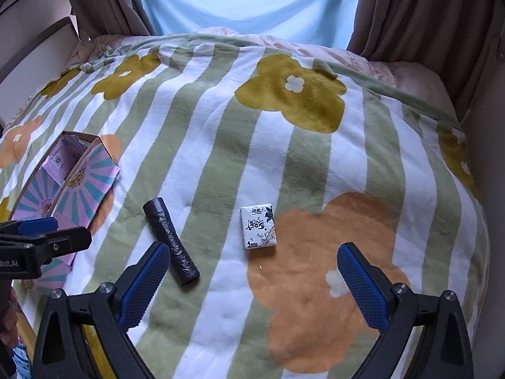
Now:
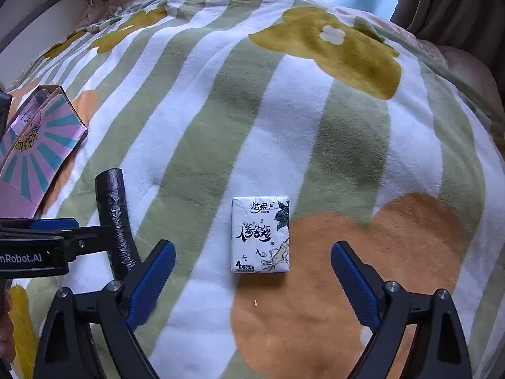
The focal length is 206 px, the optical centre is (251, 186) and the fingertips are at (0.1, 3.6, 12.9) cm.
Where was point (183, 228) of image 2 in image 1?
[211, 229]
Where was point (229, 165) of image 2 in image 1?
[235, 190]
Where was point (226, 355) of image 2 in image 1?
[248, 301]
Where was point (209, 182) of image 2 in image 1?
[224, 200]
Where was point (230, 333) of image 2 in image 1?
[248, 288]
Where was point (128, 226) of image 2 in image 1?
[175, 233]
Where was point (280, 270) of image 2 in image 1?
[271, 243]
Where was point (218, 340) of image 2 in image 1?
[242, 293]
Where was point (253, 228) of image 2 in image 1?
[254, 222]
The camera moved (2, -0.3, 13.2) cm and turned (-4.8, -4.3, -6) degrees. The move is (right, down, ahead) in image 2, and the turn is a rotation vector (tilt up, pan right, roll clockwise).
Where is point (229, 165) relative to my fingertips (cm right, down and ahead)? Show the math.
Match in image 1: (235, 190)
Lens distortion: small
With the camera's turn undone = (235, 190) rotated by (4.8, 4.3, 6) degrees = (251, 172)
Parallax in x = 251 - 229 = 22 px
Pixels from centre = 251 - 251 = 0 px
Depth = (focal length · move right - pixels from centre · move ahead) / parallax = (206 · 2 - 0 · 13.2) / 22 = (412 - 0) / 22 = 412 / 22 = 18.7 cm
Right of the camera = (x - centre x) · depth / focal length = (229 - 251) · 18.7 / 206 = -2.0 cm
Down from the camera = (y - centre y) · depth / focal length = (165 - 186) · 18.7 / 206 = -1.9 cm
From the fingertips = (right, down, depth) - fingertips = (-2.0, -1.9, 18.7) - (0.1, 3.6, 12.9) = (-2.1, -5.5, 5.8) cm
Between the fingers? no
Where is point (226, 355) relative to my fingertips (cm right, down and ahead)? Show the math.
Match in image 1: (248, 301)
Lens distortion: too large to triangulate
Depth ≈ 12.4 cm
Right of the camera ≈ -2.0 cm
Down from the camera ≈ 13.6 cm
From the fingertips = (right, down, depth) - fingertips = (-2.0, 13.6, 12.4) - (0.1, 3.6, 12.9) = (-2.1, 10.0, -0.5) cm
Between the fingers? no
